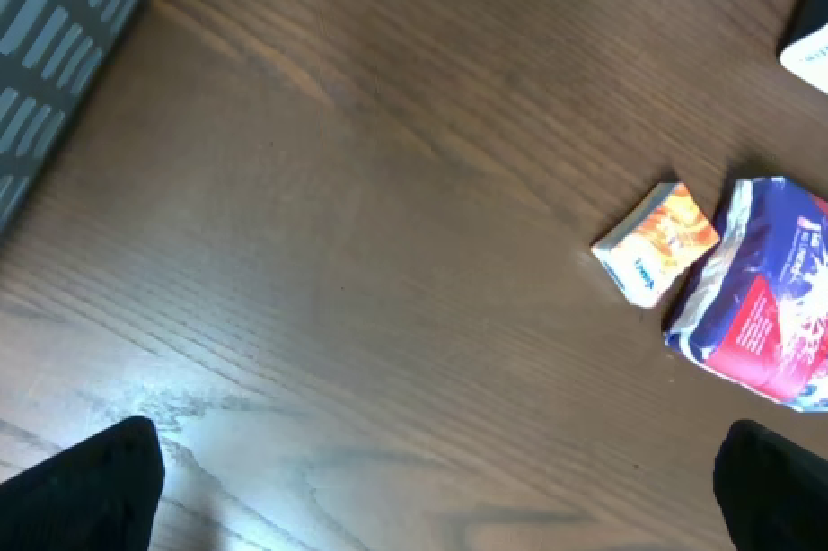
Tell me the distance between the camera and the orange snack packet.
38.3 cm

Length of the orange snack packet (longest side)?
7.3 cm

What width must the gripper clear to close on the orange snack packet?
5.1 cm

